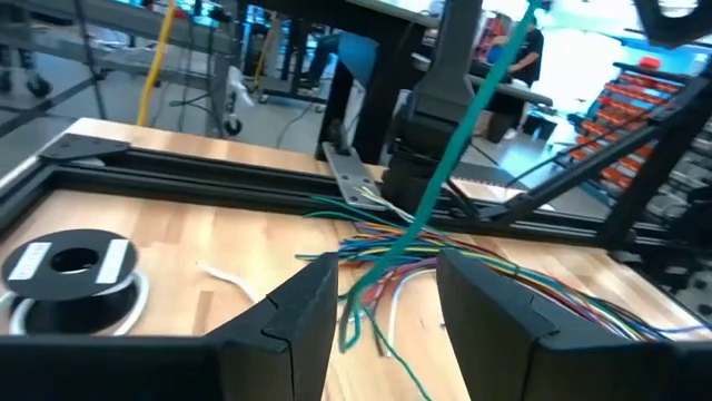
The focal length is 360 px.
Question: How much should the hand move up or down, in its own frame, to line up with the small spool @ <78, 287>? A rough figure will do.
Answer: 6 centimeters down.

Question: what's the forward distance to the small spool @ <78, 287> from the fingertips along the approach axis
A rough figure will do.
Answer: Roughly 8 centimeters.

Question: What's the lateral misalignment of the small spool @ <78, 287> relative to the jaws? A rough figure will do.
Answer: 17 centimeters to the left.

